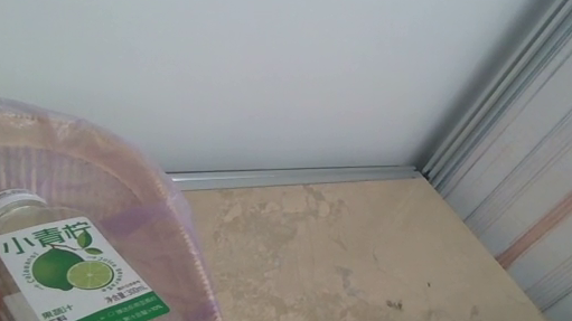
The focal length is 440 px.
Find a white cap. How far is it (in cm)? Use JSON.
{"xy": [5, 198], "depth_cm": 25.4}
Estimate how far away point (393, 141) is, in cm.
99.3
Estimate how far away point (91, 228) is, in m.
0.249
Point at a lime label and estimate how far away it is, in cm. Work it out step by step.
Location: (84, 293)
Edges: (32, 307), (115, 251)
Span in the image = √((115 − 32)² + (307 − 251)²) = 100 px
True span ≈ 5.2 cm
Distance = focal length × true span / span in the image = 440 × 5.2 / 100 = 22.9 cm
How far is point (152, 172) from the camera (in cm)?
25.7
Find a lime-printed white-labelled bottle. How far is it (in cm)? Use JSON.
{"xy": [80, 317], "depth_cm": 19.6}
